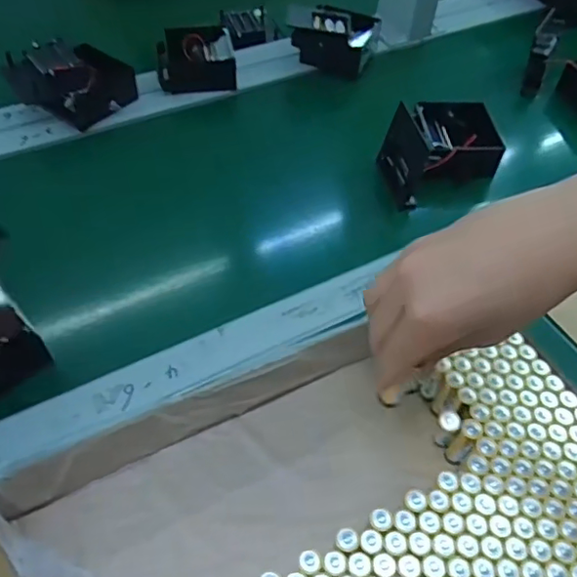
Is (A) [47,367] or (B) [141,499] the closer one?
(B) [141,499]

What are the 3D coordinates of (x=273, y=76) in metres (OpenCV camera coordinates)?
(-0.019, -0.273, 0.727)

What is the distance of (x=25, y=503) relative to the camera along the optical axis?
1.199 feet

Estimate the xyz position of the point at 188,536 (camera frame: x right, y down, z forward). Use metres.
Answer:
(-0.064, 0.159, 0.363)

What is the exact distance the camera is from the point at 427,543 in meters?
0.328

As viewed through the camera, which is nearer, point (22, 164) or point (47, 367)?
point (47, 367)

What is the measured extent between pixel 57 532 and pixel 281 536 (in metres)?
0.147

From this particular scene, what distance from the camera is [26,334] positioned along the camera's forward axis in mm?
425

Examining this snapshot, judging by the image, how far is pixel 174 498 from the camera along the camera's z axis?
382 millimetres

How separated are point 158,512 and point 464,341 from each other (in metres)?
0.228

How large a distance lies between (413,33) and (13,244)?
0.591m

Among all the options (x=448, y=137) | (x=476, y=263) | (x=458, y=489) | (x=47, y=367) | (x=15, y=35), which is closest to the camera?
(x=476, y=263)

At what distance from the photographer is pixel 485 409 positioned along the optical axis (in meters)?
0.382

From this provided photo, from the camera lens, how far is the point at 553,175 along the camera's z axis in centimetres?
77.3

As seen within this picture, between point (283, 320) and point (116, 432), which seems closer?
point (116, 432)

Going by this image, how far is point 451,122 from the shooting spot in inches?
24.89

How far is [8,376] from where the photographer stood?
0.424 meters

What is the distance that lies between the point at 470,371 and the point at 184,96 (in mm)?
486

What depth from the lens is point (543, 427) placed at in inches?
14.77

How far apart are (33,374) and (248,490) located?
0.627 ft

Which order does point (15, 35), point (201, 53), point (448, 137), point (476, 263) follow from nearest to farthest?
1. point (476, 263)
2. point (448, 137)
3. point (201, 53)
4. point (15, 35)

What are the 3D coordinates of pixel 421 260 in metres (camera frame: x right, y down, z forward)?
(0.070, -0.015, 0.297)

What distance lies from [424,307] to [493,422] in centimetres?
13.3
